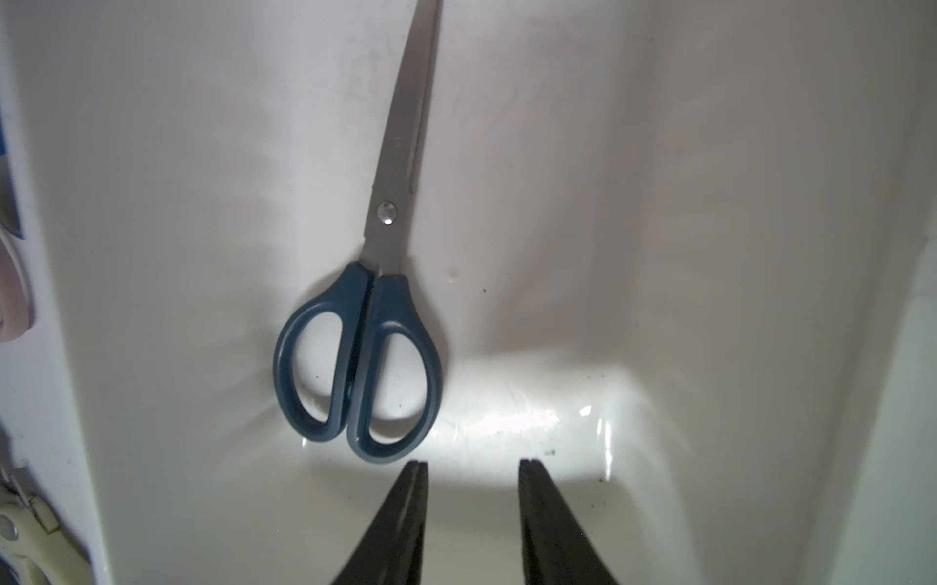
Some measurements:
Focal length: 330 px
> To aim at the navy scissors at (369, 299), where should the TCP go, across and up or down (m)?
In the plane perpendicular to the gripper's axis, the tool must move to align with the navy scissors at (369, 299) by 0.038 m left and 0.030 m up.
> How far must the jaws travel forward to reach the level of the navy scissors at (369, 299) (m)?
Counting only the direction the gripper points, the navy scissors at (369, 299) are ahead of the jaw tips by 0.046 m.
